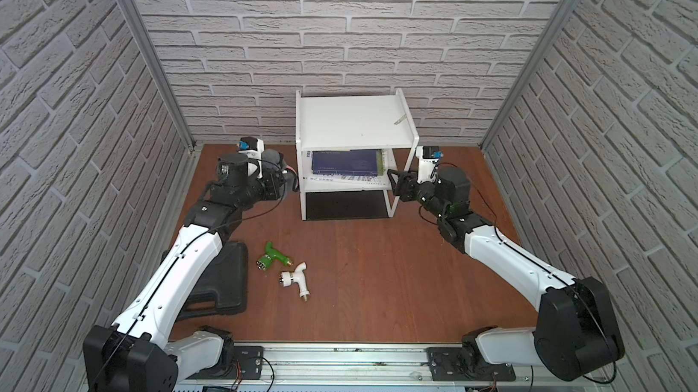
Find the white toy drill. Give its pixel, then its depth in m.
(298, 276), 0.871 m
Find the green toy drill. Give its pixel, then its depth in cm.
(271, 253), 92.3 cm
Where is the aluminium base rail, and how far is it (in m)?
(330, 367), 0.761 m
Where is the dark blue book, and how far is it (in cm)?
(349, 163), 89.6 cm
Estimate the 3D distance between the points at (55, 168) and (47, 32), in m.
0.267
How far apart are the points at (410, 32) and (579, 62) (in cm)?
44.8
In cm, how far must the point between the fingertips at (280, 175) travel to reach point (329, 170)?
15.8
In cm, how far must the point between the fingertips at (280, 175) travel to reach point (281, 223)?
26.8
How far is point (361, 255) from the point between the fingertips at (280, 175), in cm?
36.9
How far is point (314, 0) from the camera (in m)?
0.852
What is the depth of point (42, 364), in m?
0.615
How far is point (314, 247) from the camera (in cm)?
95.5
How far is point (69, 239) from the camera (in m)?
0.672
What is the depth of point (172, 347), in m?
0.520
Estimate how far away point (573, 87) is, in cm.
83.3
